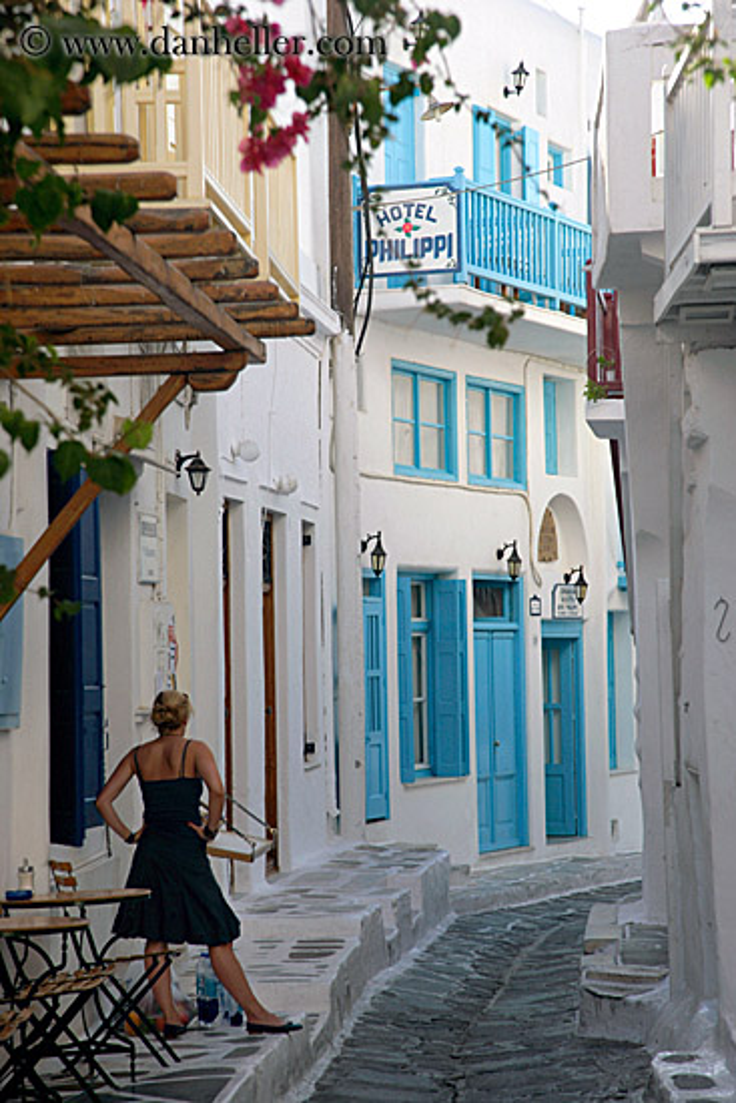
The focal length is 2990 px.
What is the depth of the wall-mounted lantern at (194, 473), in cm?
1748.8
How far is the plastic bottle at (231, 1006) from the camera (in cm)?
1372.6
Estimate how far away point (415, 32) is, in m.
6.104
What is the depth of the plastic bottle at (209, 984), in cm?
1373.9
